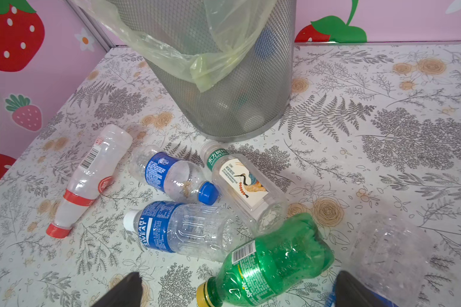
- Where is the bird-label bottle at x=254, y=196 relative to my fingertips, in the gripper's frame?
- The fingertips will meet the bird-label bottle at x=254, y=196 after a gripper-frame move of 2.2 cm right, 4.3 cm down and 13.3 cm forward.
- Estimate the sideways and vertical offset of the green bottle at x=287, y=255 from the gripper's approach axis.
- The alignment correction needed for the green bottle at x=287, y=255 in the end effector's frame is 5.2 cm right and 7.3 cm down.
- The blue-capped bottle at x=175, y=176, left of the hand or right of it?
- Looks like left.
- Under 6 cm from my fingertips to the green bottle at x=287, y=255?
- nope
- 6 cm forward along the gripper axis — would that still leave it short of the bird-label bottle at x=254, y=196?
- yep
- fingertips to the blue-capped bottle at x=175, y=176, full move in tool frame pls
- Move the gripper 8.9 cm left, 5.1 cm down and 19.8 cm forward.
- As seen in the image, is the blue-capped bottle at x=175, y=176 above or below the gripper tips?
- In the image, the blue-capped bottle at x=175, y=176 is above the gripper tips.
